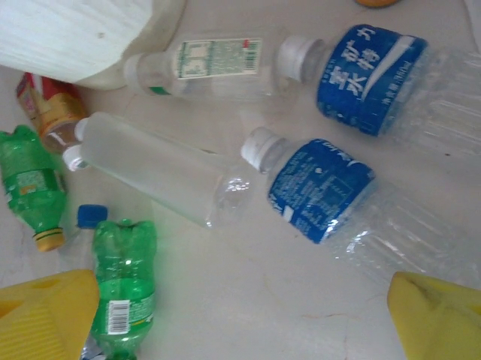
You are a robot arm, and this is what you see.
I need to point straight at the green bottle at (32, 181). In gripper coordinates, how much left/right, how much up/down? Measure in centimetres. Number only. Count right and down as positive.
[-25.1, 8.7]
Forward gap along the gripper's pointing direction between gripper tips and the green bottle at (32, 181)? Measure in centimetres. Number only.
24.0
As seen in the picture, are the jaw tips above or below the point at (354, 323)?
above
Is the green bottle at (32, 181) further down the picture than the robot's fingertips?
no
